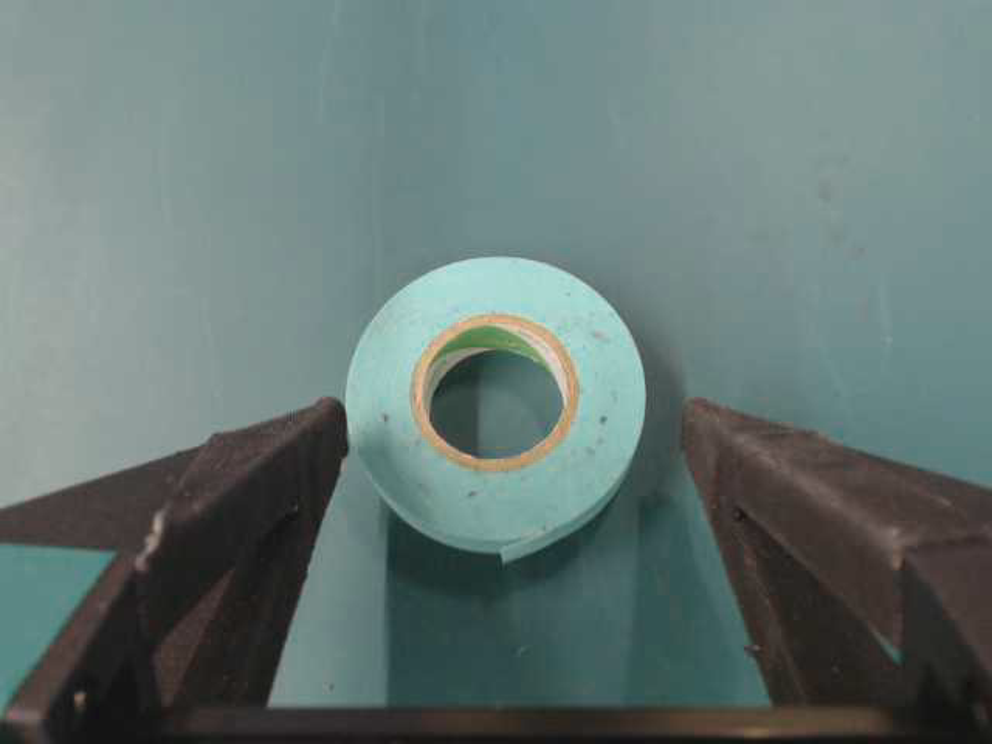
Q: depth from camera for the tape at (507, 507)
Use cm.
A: Approximately 17.2 centimeters.
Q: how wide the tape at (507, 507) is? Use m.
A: Approximately 0.053 meters.
